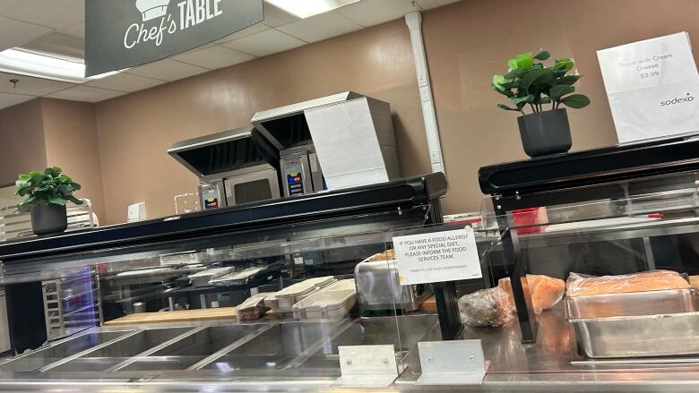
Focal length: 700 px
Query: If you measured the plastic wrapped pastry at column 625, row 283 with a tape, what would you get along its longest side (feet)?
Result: close to 1.0 ft
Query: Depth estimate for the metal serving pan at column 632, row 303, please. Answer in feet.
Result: The camera is 5.3 ft from the metal serving pan at column 632, row 303.
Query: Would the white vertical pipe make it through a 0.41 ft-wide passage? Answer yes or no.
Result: yes
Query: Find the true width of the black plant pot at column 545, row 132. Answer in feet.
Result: Approximately 0.4 ft.
